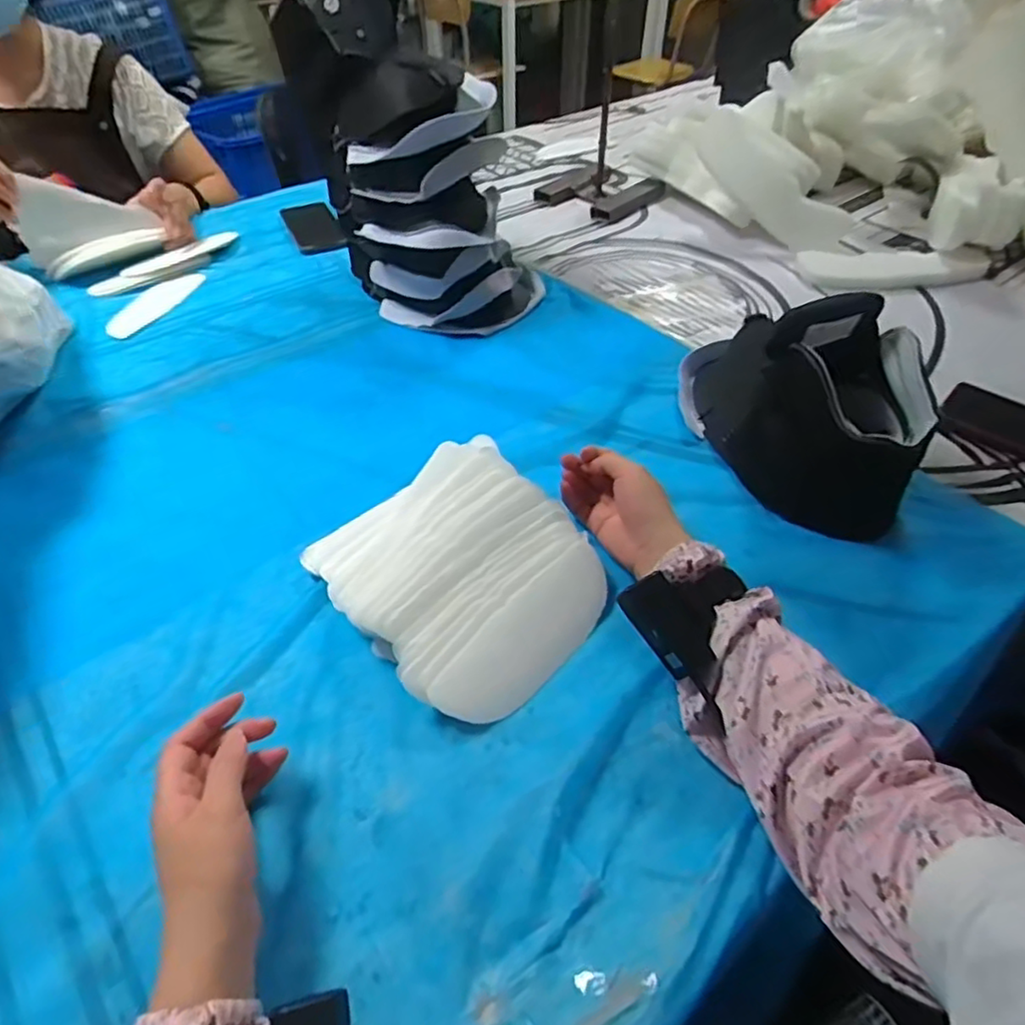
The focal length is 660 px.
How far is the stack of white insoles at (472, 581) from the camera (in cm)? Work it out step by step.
Edge pixels: (371, 508), (535, 694)
Actual size: about 20.1 cm
Size in the image = sqrt((535 - 371)^2 + (694 - 508)^2) = 248 px
Depth = focal length * actual size / size in the image = 660 * 20.1 / 248 = 53.5 cm
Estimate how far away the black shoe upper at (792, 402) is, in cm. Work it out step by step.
Edge pixels: (681, 414), (938, 414)
Actual size: about 24.2 cm
Size in the image = 938 - 681 = 257 px
Depth = focal length * actual size / size in the image = 660 * 24.2 / 257 = 62.1 cm
